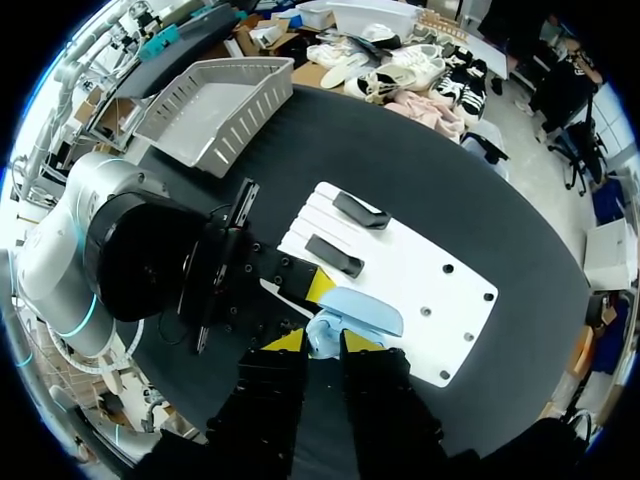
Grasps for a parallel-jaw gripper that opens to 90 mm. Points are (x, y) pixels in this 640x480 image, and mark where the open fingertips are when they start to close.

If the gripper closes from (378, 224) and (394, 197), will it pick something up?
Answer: No

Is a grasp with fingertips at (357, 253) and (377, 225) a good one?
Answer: No

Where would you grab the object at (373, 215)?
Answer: [[351, 230], [368, 202]]

